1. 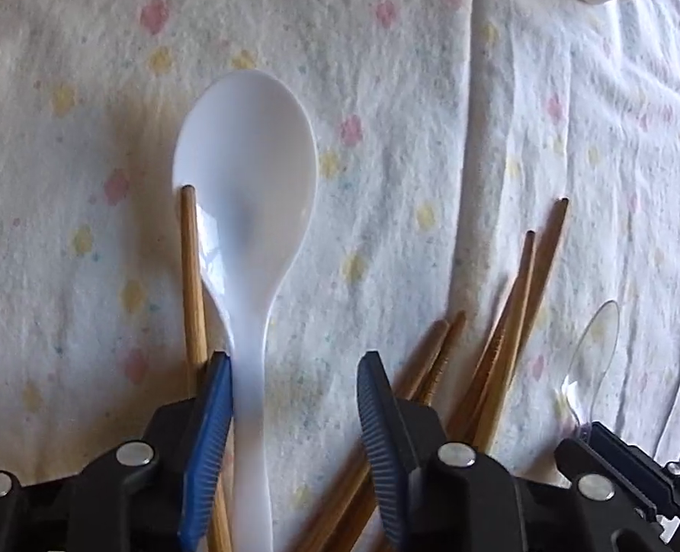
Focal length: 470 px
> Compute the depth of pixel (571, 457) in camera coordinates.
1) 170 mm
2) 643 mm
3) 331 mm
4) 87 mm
1)
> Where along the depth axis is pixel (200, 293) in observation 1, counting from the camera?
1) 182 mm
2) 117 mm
2)
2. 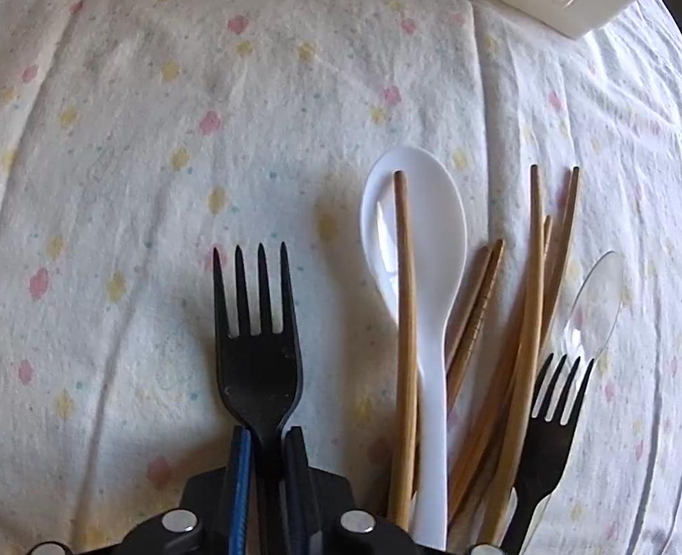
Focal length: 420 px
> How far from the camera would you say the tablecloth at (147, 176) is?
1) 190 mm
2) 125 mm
2)
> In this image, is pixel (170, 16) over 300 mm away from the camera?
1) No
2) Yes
1)
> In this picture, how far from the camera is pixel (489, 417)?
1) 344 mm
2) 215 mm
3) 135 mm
3)
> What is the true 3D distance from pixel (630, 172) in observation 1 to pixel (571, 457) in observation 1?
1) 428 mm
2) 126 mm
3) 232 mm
2)
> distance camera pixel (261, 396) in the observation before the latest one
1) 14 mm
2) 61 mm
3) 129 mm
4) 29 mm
3)
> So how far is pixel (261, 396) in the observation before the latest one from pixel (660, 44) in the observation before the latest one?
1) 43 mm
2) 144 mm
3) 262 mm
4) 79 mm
3)
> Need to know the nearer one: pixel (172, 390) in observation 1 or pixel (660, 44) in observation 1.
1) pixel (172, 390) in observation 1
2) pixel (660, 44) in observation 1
1)
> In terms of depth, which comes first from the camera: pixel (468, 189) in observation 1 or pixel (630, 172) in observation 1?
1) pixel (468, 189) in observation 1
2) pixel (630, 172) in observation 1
1)
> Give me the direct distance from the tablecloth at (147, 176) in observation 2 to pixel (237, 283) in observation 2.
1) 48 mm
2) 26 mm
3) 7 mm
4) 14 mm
1)
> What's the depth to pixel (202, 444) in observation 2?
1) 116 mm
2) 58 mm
1)
